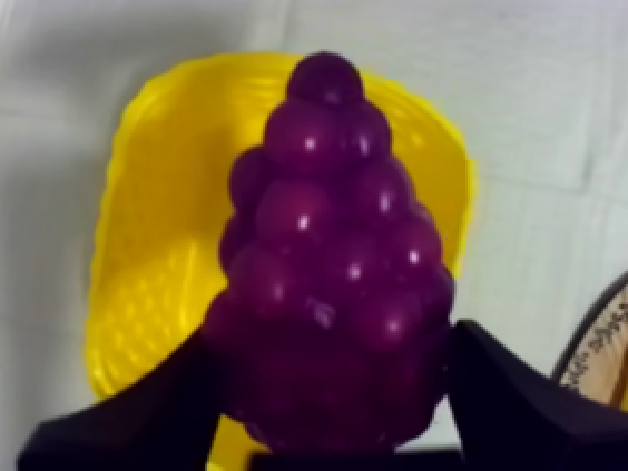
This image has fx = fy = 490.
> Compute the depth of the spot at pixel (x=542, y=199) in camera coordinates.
35.4 cm
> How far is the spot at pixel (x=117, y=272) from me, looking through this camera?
26.4 cm
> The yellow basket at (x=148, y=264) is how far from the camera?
30.4 cm
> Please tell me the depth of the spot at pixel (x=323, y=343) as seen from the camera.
11.1 cm
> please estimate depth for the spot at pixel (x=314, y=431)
11.4 cm
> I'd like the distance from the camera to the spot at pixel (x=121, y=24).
34.5 cm
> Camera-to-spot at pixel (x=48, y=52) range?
34.6 cm
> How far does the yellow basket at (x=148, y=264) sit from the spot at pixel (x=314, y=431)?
22.0 cm
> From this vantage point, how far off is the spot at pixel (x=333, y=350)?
11.1 cm
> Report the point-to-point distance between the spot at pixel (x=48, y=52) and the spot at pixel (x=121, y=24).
7.2 cm
